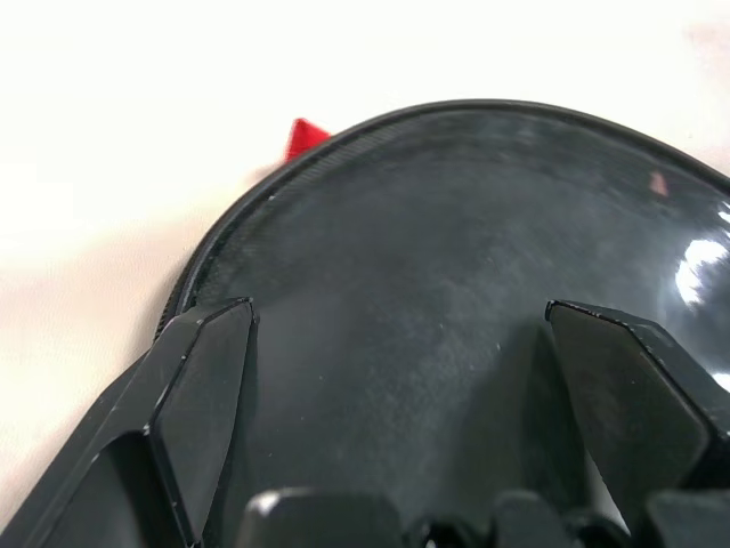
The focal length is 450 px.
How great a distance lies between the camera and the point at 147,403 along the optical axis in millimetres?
60

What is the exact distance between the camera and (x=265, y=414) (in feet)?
0.309

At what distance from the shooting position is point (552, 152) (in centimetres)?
14.2

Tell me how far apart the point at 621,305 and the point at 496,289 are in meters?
0.032

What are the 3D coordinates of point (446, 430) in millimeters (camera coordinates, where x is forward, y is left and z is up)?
(95, -17, -33)

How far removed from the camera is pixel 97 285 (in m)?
0.120

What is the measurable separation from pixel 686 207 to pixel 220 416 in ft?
0.463

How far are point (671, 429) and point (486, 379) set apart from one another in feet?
0.137

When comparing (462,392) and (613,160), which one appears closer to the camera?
(462,392)

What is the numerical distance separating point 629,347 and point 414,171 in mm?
80

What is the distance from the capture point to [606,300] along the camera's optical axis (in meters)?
0.115

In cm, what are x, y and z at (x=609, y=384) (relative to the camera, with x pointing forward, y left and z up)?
(7.8, -4.2, -1.9)

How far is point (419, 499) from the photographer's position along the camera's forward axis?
0.289 feet

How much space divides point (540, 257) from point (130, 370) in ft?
0.329

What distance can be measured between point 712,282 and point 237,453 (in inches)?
5.07

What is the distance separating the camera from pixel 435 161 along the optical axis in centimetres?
13.7

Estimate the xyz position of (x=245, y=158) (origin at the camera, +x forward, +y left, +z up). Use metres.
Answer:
(0.156, 0.041, 0.041)

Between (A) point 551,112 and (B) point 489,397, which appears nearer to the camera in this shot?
(B) point 489,397

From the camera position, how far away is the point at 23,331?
110 millimetres

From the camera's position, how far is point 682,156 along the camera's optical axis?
0.142m

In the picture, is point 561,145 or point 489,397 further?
point 561,145
